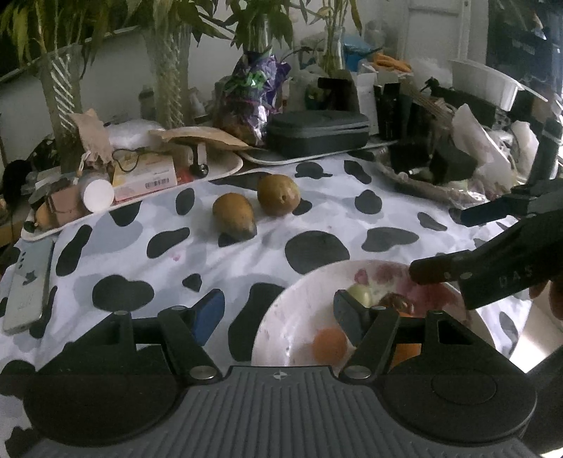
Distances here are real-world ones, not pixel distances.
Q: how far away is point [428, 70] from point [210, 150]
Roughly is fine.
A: 0.74 m
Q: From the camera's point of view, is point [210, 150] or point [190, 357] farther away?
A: point [210, 150]
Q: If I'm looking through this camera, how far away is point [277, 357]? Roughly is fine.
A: 0.18 m
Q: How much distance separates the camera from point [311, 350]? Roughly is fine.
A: 0.19 m
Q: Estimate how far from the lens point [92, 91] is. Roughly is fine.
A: 0.67 m
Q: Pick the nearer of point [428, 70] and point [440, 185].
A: point [440, 185]
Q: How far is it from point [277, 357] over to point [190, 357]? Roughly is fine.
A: 0.13 m
